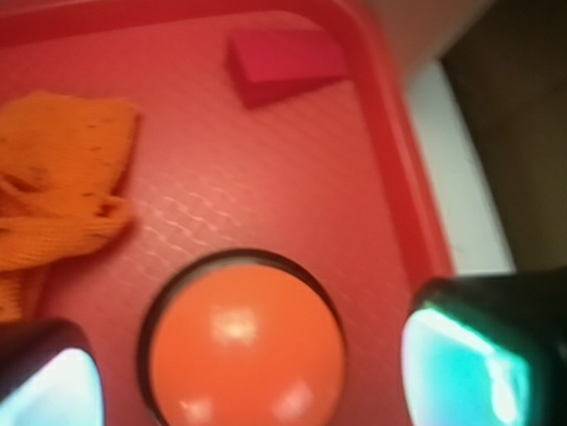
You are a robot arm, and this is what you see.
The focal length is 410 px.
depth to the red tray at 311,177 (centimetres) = 20.3
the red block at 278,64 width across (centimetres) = 3.3
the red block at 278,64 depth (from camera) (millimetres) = 196
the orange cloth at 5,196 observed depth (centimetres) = 13.9
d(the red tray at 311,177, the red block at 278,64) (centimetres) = 5.6
